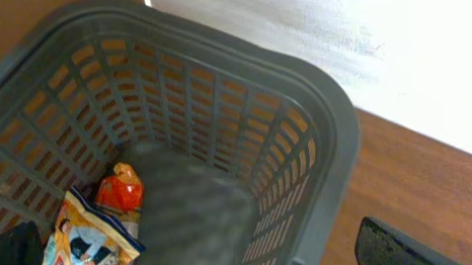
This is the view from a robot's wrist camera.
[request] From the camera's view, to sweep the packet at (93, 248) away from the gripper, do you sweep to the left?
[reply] yes
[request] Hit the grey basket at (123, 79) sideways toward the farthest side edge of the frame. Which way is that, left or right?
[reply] right
